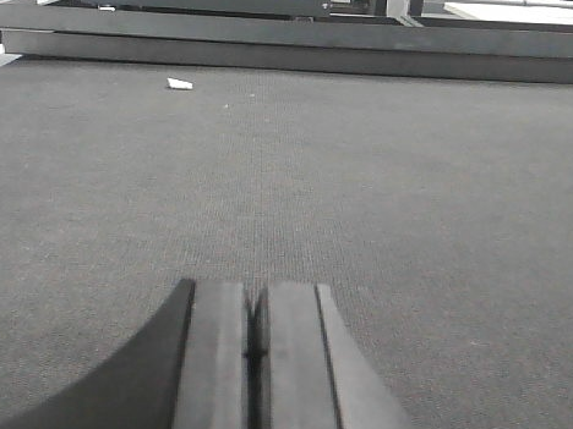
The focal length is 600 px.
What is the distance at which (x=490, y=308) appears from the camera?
0.391 metres

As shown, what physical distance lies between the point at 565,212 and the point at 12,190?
0.468 metres

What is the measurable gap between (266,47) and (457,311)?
0.670 meters

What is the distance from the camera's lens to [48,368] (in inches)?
11.87

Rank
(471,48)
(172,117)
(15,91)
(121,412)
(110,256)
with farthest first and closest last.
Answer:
(471,48) → (15,91) → (172,117) → (110,256) → (121,412)

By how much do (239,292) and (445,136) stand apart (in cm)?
64.3

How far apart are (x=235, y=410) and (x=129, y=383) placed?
15mm

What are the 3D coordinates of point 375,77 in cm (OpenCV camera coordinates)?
(14.0, -21.7, 96.6)

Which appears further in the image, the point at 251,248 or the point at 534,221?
the point at 534,221

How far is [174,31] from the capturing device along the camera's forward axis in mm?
931

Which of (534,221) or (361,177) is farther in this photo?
(361,177)

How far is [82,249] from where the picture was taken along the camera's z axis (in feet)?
1.347

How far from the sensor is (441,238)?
1.560ft

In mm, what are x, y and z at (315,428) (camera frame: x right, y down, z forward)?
(4, 27, 79)

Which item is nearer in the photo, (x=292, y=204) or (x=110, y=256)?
(x=110, y=256)

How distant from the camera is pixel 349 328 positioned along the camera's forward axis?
14.04 inches

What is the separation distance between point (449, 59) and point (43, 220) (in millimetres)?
735

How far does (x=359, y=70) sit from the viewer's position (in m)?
0.977

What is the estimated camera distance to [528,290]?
0.416m

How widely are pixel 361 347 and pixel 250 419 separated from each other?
0.267 m

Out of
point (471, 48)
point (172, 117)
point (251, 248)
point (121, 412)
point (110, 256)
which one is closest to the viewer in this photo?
point (121, 412)

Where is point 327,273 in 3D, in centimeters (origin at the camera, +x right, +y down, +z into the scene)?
(2.7, 3.9, 41.2)

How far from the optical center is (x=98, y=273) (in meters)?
0.386
